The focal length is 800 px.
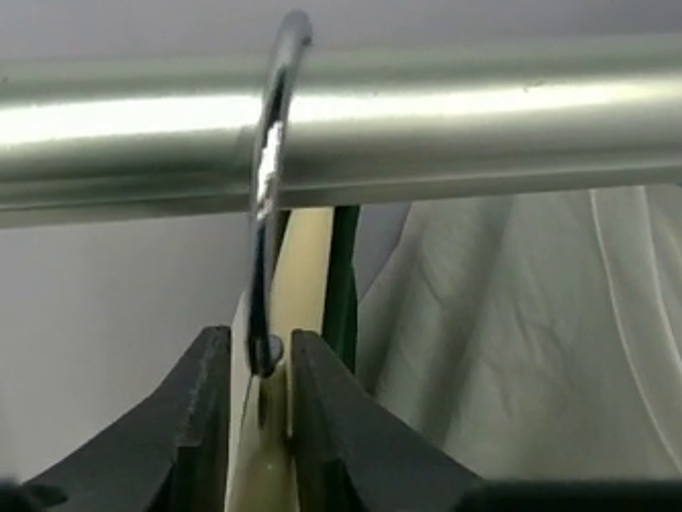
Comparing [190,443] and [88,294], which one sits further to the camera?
[88,294]

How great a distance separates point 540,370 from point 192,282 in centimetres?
20.2

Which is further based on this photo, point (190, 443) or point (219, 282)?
point (219, 282)

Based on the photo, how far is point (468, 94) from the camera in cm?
9.5

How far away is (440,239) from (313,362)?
0.851ft

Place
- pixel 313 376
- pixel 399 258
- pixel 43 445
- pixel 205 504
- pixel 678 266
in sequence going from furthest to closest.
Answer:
pixel 43 445 > pixel 399 258 > pixel 678 266 > pixel 313 376 > pixel 205 504

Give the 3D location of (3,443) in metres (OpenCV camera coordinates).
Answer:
(-0.228, 0.127, 0.522)

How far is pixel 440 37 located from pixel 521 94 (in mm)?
280

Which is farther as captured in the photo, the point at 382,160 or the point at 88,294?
the point at 88,294

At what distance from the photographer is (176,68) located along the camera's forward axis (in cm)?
9.2

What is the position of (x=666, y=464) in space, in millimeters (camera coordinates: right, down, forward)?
(104, 67, 266)

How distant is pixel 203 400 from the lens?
4.13 inches

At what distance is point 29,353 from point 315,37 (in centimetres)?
25.7

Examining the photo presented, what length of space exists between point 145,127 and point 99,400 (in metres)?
0.452

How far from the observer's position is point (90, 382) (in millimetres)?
492

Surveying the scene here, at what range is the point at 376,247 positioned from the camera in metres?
0.452

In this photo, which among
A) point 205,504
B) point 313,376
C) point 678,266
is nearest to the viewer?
point 205,504

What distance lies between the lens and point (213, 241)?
0.425 meters

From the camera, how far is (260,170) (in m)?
0.092

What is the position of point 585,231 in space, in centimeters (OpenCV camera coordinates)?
(8.2, -0.8, 28.0)

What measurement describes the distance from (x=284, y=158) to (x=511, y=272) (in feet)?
0.805

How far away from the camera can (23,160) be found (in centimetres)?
8.7

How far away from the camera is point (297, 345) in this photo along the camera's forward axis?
13.3 cm
